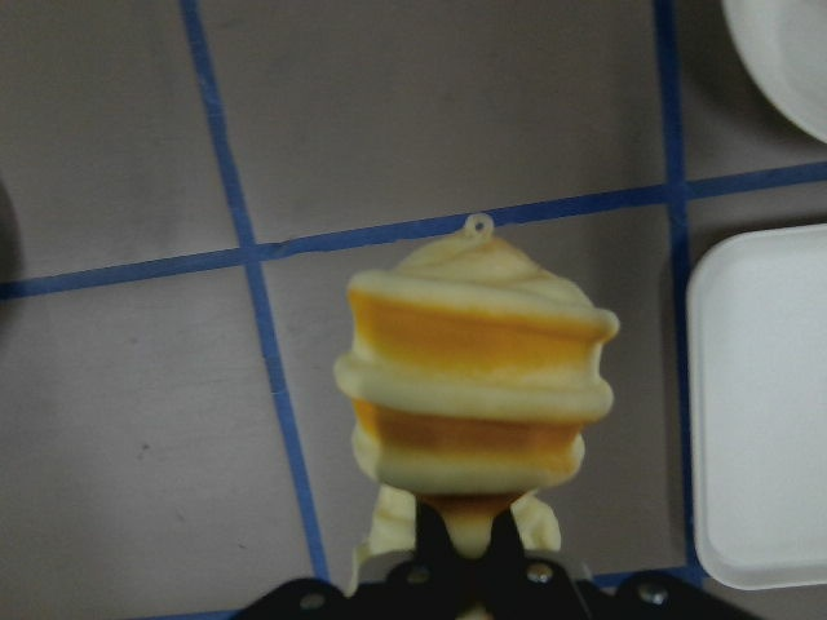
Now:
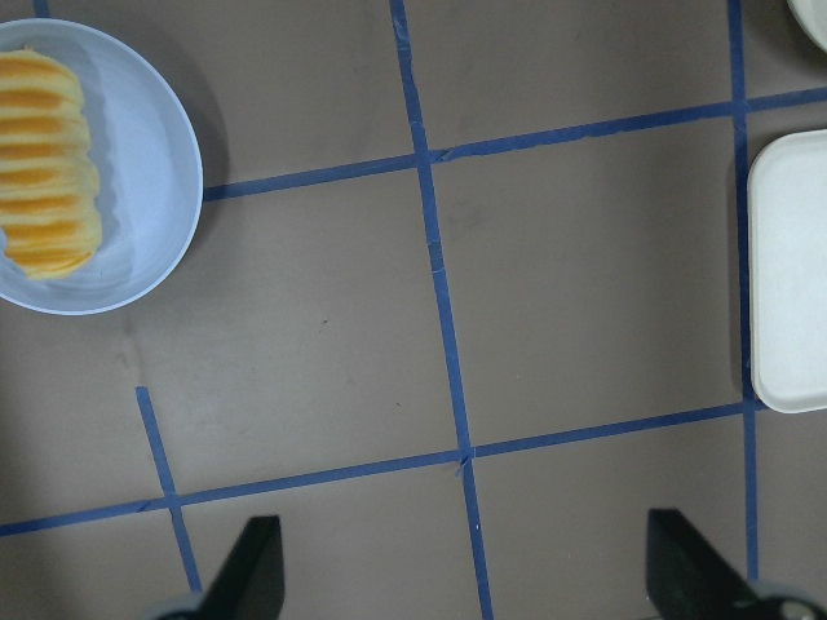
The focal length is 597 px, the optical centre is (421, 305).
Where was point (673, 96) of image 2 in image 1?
[583, 176]
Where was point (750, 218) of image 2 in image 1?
[690, 339]
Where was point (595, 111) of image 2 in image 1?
[474, 197]
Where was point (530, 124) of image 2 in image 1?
[388, 213]
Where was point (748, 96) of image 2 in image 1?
[690, 177]
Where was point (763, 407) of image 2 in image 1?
[711, 577]
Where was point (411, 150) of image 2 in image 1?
[235, 243]
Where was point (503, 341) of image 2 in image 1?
[367, 479]
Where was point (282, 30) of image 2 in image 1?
[62, 94]
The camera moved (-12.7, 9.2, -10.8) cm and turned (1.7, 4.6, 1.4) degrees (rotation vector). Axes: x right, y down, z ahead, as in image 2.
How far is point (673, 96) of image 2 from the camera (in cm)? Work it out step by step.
Same point in image 1: (583, 176)
Lens distortion: small
Without the rotation = (583, 176) rotated by (-1.7, -4.6, -1.4) degrees = (529, 193)
Parallax in x = 529 - 673 = -144 px
Pixels from centre = 529 - 421 = 108 px
Depth = (focal length * move right - pixels from centre * move ahead) / parallax = (597 * (-12.7) - 108 * (-10.8)) / (-144) = (-7581.9 - (-1166.4)) / (-144) = -6415.5 / (-144) = 44.6 cm
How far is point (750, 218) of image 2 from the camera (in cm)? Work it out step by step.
Same point in image 1: (690, 339)
Lens distortion: small
Without the rotation = (690, 339) rotated by (-1.7, -4.6, -1.4) degrees = (636, 350)
Parallax in y = 350 - 218 = 132 px
Pixels from centre = 350 - 305 = 45 px
Depth = (focal length * move down - pixels from centre * move ahead) / parallax = (597 * 9.2 - 45 * (-10.8)) / 132 = (5492.4 - (-486)) / 132 = 5978.4 / 132 = 45.3 cm
